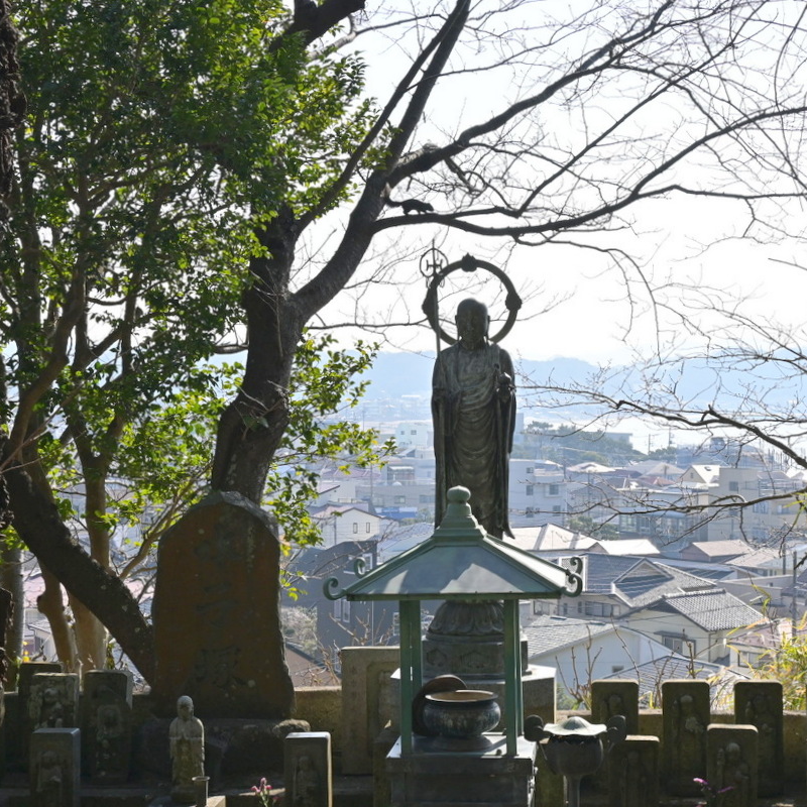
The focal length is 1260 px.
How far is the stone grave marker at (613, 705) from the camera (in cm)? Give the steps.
Edges: (628, 679), (628, 733)
Physical size across the line of sight: about 32.8 cm
Size in pixels = 733 - 679 = 54 px
Depth = focal length * physical size / size in pixels = 1260 * 32.8 / 54 = 765.3 cm
